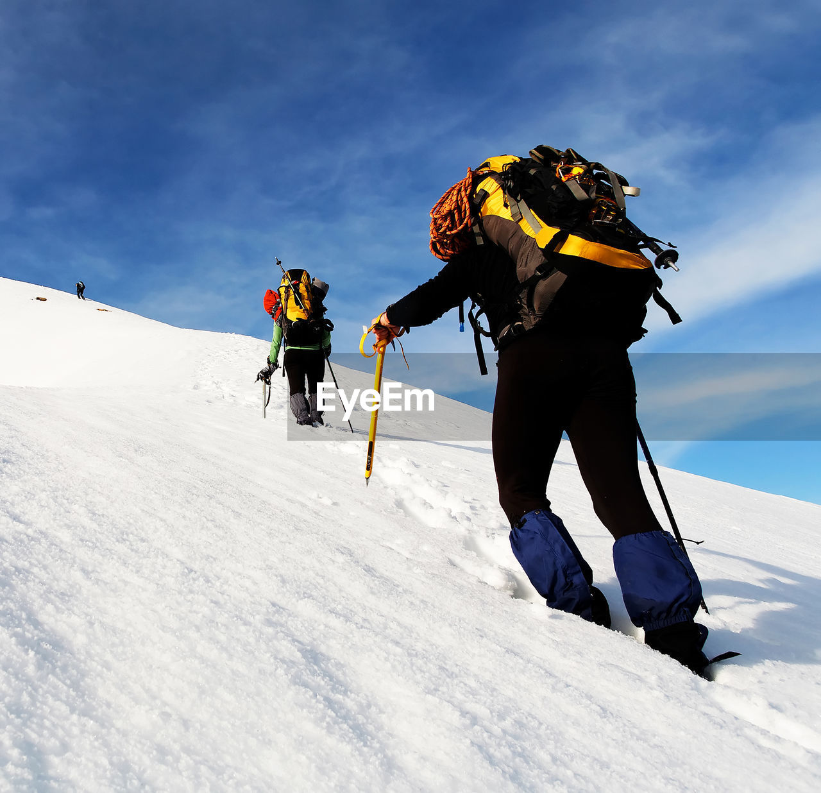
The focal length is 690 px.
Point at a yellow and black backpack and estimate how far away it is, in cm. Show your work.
Position in the image: (551, 232)
Edge pixels: (440, 200), (674, 267)
Size in the image = √((674 − 440)² + (267 − 200)²) = 243 px
True size ≈ 64.8 cm
Distance from the camera = focal length × true size / size in the image = 690 × 64.8 / 243 = 184.0 cm
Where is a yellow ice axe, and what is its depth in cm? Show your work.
Position in the image: (378, 389)
Edge pixels: (366, 484), (374, 325)
Size in the image = √((374 − 366)² + (484 − 325)²) = 159 px
True size ≈ 58.3 cm
Distance from the camera = focal length × true size / size in the image = 690 × 58.3 / 159 = 253.0 cm
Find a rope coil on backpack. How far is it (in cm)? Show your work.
Position in the image: (452, 220)
Edge pixels: (441, 258), (468, 168)
Size in the image = √((468 − 441)² + (258 − 168)²) = 94 px
True size ≈ 28.0 cm
Distance from the camera = focal length × true size / size in the image = 690 × 28.0 / 94 = 205.5 cm
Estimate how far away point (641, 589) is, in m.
1.653
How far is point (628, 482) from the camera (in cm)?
174.2
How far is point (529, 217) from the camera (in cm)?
183.1
